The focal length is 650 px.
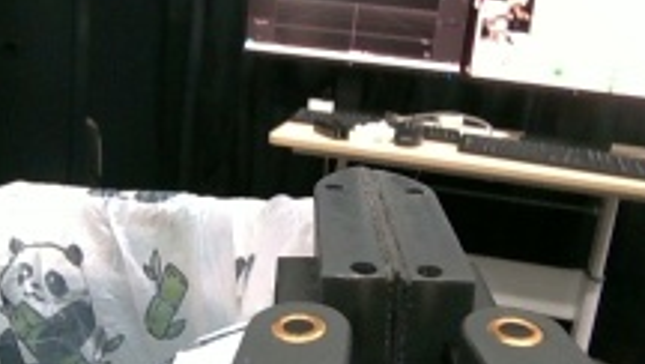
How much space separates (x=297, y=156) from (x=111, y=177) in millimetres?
607

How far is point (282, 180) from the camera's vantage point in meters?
2.135

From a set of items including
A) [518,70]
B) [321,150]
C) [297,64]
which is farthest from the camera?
[297,64]

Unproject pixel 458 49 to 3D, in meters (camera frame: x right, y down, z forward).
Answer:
(0.365, -0.358, 1.752)

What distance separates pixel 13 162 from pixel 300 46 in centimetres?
80.1

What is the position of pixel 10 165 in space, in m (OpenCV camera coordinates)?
(-0.760, -0.040, 1.564)

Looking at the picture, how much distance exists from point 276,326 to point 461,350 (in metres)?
0.021

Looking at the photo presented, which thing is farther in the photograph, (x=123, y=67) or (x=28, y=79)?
(x=123, y=67)

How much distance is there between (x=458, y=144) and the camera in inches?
61.22

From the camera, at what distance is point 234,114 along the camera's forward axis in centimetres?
213.5

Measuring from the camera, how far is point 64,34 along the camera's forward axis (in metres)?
1.483

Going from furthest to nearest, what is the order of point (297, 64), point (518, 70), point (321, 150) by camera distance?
point (297, 64), point (518, 70), point (321, 150)

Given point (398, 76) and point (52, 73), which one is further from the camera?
point (398, 76)

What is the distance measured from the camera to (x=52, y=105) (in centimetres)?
152.1

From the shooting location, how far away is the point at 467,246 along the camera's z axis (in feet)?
6.513

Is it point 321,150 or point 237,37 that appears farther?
point 237,37

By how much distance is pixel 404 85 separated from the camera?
77.72 inches

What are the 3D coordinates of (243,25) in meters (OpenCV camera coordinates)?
(-0.254, -0.502, 2.072)

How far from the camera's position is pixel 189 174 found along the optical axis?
221.2 cm

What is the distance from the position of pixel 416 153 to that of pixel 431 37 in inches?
17.81

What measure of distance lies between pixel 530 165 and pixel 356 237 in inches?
55.55

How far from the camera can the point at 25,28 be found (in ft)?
4.886

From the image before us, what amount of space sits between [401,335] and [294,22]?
177.3 centimetres
